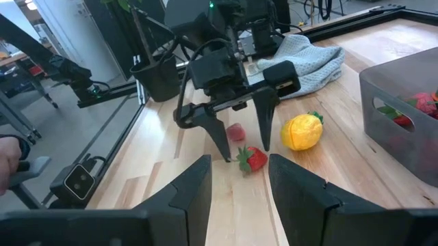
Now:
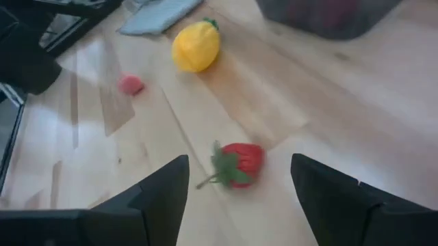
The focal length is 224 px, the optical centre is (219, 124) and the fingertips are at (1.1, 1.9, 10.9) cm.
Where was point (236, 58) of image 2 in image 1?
[328, 151]
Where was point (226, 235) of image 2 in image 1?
out of view
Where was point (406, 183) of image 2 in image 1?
out of view
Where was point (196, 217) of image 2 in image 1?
out of view
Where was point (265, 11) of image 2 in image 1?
[367, 127]
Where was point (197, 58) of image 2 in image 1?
[300, 142]
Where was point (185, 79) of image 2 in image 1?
[281, 150]
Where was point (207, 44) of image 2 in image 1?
[312, 136]
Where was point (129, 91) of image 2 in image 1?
[232, 137]
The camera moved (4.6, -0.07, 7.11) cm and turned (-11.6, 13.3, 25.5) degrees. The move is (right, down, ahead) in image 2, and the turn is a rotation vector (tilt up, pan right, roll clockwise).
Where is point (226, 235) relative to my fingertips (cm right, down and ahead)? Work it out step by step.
In image 1: out of view, so can't triangulate
Depth: about 14.9 cm
Right of the camera = (x - centre x) * depth / focal length = (226 - 219) * 14.9 / 224 = 0.5 cm
Down from the camera = (y - centre y) * depth / focal length = (235 - 124) * 14.9 / 224 = 7.4 cm
From the fingertips = (right, down, depth) - fingertips = (0.5, 7.4, 14.9) - (1.1, 1.9, 10.9) = (-0.6, 5.5, 4.0) cm
Between the fingers? no
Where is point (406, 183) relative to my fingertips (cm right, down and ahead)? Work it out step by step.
In image 1: out of view, so can't triangulate
Depth: about 12.2 cm
Right of the camera = (x - centre x) * depth / focal length = (406 - 219) * 12.2 / 224 = 10.2 cm
Down from the camera = (y - centre y) * depth / focal length = (183 - 124) * 12.2 / 224 = 3.2 cm
From the fingertips = (right, down, depth) - fingertips = (10.2, 3.2, 12.2) - (1.1, 1.9, 10.9) = (9.1, 1.3, 1.3) cm
Between the fingers? no
